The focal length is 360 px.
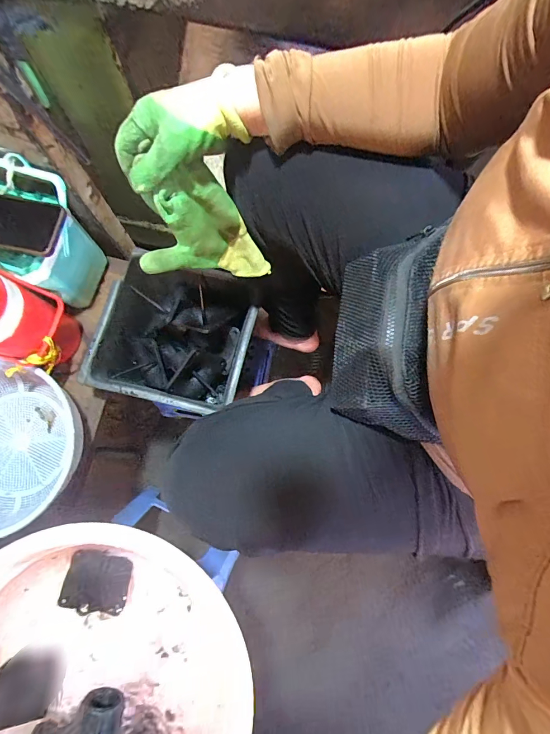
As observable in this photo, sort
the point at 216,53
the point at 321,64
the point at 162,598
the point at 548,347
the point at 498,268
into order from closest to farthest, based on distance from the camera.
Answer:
1. the point at 548,347
2. the point at 498,268
3. the point at 321,64
4. the point at 162,598
5. the point at 216,53

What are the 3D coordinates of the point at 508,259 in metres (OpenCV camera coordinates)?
(0.125, -0.057, 0.194)

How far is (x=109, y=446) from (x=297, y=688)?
79.0 centimetres

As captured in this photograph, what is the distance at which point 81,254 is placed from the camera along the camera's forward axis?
22.78 inches

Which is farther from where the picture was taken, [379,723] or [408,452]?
[379,723]

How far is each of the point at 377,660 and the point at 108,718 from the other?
0.824 metres

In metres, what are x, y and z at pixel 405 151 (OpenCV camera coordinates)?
(0.131, -0.216, 0.361)

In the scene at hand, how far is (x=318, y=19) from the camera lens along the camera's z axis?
17.76 inches

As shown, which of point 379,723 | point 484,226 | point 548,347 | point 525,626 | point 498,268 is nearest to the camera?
point 525,626

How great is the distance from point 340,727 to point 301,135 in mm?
1273

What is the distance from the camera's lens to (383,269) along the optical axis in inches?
12.74

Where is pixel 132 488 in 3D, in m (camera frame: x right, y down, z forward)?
(-0.404, 0.342, 1.020)

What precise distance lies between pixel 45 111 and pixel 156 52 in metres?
0.259

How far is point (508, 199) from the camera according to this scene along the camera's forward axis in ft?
0.686

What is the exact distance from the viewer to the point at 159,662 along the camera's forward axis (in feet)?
1.740

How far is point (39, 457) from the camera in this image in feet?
2.038

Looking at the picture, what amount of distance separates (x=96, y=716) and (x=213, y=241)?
1.786ft

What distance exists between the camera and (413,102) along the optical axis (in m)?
0.326

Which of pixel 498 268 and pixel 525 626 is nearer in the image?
pixel 525 626

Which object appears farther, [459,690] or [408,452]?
[459,690]

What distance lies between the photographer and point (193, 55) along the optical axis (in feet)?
2.430

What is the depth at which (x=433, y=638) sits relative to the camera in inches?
37.81

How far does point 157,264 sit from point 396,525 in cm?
36.6
